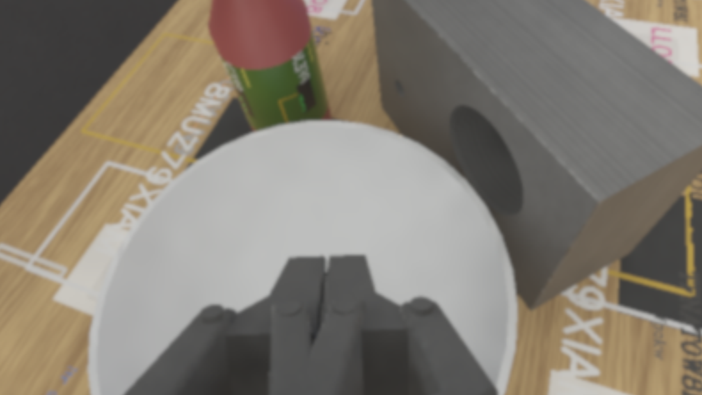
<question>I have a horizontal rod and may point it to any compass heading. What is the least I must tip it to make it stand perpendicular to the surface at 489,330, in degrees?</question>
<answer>~26 degrees.</answer>
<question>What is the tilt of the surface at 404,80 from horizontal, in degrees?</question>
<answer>~87 degrees.</answer>
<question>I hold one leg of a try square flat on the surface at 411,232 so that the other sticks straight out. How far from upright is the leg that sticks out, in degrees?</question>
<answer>~42 degrees.</answer>
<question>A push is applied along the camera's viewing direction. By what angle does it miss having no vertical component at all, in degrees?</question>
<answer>~59 degrees.</answer>
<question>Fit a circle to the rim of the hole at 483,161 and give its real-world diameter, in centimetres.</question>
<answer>~5.0 cm.</answer>
